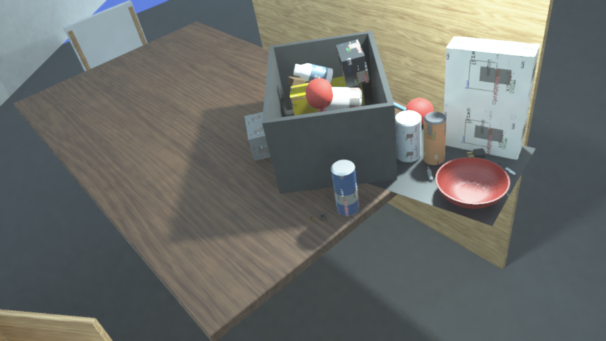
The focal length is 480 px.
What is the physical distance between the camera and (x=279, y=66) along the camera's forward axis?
56.05 inches

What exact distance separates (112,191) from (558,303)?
66.51 inches

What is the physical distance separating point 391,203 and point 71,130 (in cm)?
149.5

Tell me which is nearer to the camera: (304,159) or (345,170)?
(345,170)

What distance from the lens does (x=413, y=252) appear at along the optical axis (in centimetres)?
217.7

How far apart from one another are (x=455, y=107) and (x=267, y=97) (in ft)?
1.53

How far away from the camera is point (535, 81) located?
1460mm

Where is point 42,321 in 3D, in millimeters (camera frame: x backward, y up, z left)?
(-1052, -332, 573)

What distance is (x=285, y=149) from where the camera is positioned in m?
1.14

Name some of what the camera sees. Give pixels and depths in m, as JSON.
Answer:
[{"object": "can", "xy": [408, 136], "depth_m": 1.185}, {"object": "plug", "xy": [477, 153], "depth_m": 1.200}, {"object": "bowl", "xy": [472, 182], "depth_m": 1.146}, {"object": "bottle", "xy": [313, 72], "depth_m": 1.300}]

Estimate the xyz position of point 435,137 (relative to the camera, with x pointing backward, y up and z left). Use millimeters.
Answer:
(-1159, 79, -322)

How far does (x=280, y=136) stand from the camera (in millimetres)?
1112

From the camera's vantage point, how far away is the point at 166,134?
153.0 centimetres

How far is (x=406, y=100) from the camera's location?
1.94m

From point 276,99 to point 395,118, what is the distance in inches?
13.04

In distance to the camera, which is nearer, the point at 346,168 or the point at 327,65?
the point at 346,168

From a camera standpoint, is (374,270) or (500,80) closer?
(500,80)

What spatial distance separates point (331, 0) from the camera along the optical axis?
1.97 meters
